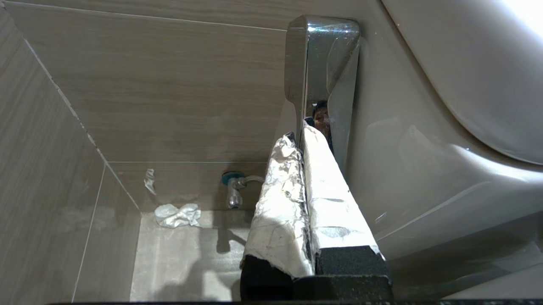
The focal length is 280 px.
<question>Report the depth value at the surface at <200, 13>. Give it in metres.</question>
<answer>about 0.351m</answer>
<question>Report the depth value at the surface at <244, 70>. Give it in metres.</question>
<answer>about 0.427m</answer>
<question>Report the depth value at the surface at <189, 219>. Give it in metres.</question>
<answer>about 0.810m</answer>
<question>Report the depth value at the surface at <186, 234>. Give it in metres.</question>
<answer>about 0.784m</answer>
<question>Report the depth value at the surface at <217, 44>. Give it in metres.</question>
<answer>about 0.389m</answer>
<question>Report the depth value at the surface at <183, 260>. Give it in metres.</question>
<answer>about 0.732m</answer>
